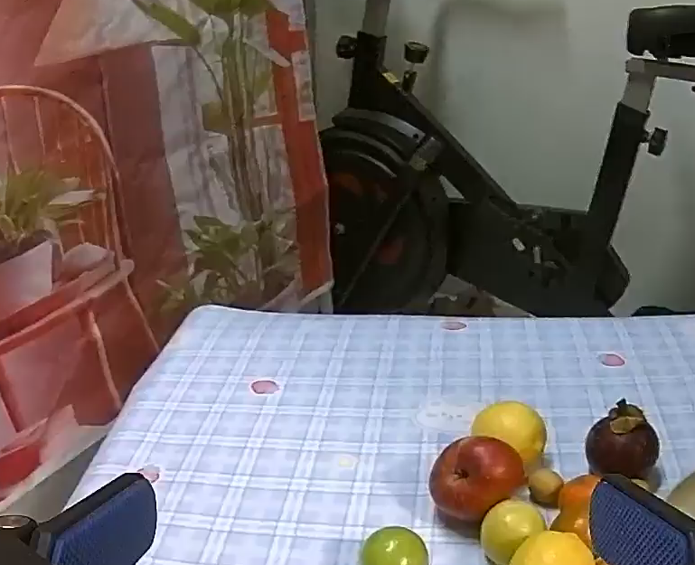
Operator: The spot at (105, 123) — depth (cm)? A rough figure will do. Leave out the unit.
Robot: 94
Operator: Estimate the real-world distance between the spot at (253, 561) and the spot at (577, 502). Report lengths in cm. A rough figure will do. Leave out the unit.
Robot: 22
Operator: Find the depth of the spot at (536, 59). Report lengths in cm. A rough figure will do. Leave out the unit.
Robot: 136
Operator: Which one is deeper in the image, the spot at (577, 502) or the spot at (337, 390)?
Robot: spot at (337, 390)
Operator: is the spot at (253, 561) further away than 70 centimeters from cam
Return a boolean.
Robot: False
